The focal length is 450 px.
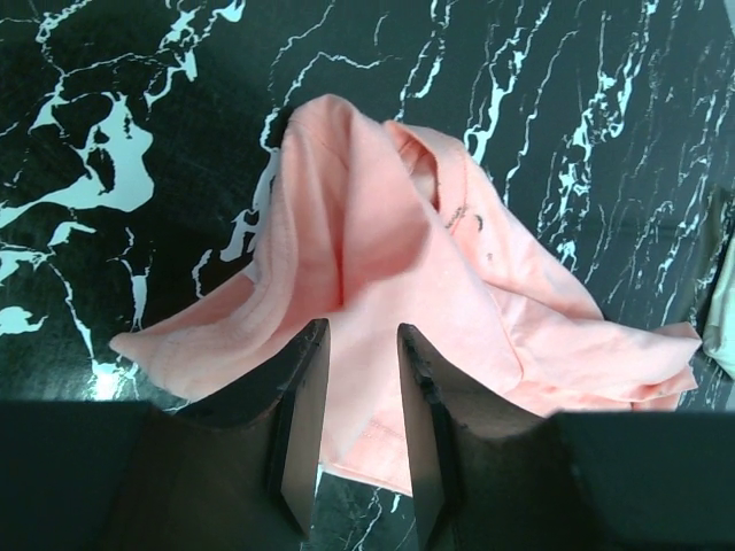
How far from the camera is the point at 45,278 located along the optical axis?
149 millimetres

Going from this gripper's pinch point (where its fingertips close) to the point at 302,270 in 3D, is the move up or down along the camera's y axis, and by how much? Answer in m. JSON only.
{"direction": "up", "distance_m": 0.023}

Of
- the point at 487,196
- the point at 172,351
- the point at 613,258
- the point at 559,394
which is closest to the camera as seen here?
the point at 172,351

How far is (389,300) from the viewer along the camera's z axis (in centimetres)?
20.2

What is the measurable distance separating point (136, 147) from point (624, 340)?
13.06 inches

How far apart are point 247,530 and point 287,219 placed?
13.3 centimetres

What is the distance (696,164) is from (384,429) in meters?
0.450

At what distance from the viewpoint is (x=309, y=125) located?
0.184 m

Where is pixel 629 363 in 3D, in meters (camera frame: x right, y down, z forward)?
(0.195, 0.063, 0.332)

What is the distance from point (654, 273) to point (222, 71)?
0.442 meters

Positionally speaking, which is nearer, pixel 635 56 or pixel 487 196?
pixel 487 196

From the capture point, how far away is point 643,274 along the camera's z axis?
428 mm

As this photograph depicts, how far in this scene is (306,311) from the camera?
0.187m

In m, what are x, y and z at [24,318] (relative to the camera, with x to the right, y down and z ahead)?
(-0.115, 0.013, 0.147)

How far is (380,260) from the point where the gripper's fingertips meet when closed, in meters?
0.055

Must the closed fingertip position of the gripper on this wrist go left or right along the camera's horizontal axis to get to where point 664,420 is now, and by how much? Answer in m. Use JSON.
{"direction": "right", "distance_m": 0.025}

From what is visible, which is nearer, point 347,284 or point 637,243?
point 347,284

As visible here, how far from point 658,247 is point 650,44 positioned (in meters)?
0.187

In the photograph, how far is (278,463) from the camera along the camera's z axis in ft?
0.216

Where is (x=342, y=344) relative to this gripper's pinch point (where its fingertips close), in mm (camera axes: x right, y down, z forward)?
(-10, 9, 45)

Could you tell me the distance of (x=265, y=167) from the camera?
188 mm

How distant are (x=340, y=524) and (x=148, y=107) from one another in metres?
0.225

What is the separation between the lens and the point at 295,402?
0.270 feet

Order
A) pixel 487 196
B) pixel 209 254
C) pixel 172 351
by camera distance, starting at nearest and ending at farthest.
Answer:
1. pixel 172 351
2. pixel 209 254
3. pixel 487 196

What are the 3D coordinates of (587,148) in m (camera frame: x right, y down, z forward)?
(0.164, -0.098, 0.334)

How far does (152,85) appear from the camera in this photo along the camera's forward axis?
0.158 m

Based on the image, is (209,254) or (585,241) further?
(585,241)
